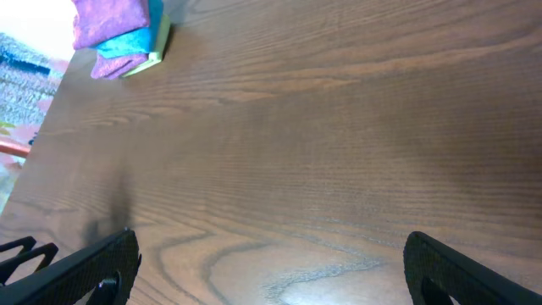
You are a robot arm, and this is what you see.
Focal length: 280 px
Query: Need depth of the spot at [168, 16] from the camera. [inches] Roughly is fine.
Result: I'd estimate 24 in.
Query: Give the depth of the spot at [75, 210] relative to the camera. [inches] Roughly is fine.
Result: Roughly 21 in from the viewpoint.
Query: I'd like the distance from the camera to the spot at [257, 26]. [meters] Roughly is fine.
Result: It's about 0.42 m away.
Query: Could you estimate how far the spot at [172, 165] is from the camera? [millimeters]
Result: 417 mm or so.
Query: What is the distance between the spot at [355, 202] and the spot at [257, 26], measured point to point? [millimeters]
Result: It's about 310 mm.
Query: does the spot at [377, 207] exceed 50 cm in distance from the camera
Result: Nope.
